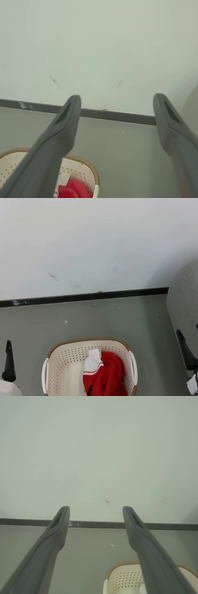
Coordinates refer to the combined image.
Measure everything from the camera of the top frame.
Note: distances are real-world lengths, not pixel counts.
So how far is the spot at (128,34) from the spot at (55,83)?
34.5 centimeters
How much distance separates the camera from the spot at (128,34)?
51.2 centimeters
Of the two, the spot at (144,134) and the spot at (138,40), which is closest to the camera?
the spot at (138,40)
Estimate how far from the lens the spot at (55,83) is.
71.5 centimeters
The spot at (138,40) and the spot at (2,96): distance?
67.1 centimeters
